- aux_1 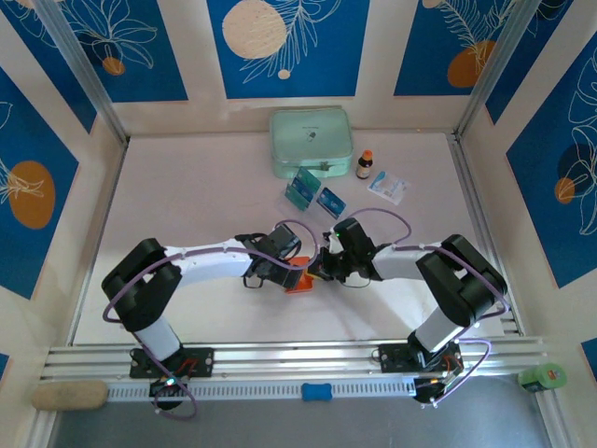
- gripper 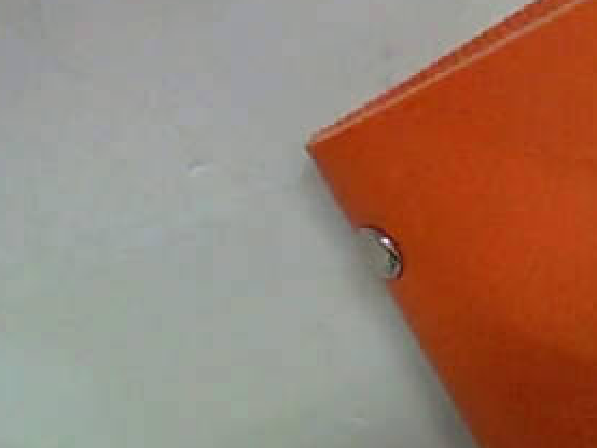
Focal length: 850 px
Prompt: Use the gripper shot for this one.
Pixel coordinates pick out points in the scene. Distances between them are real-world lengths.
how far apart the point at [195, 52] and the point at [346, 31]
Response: 18 mm

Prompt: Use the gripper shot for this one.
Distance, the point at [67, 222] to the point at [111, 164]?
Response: 9 mm

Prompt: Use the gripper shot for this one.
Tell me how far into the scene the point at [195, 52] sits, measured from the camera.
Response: 99 mm

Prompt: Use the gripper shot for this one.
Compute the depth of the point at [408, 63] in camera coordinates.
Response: 98 mm

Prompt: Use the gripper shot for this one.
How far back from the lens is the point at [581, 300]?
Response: 89 mm

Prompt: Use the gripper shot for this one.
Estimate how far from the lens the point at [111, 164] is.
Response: 101 mm

